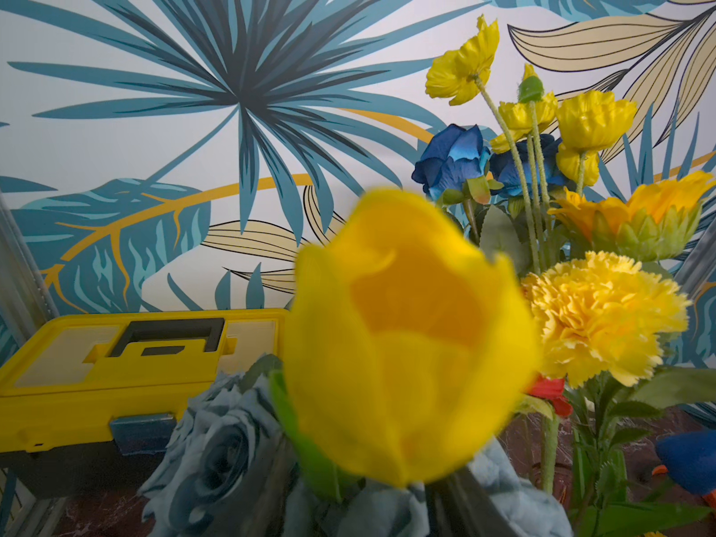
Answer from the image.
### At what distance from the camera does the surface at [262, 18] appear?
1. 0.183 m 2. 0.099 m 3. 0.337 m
3

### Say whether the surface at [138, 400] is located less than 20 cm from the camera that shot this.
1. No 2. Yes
1

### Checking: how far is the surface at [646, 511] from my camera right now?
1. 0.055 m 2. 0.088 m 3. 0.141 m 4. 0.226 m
4

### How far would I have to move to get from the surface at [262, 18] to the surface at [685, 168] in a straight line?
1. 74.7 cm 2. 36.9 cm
1

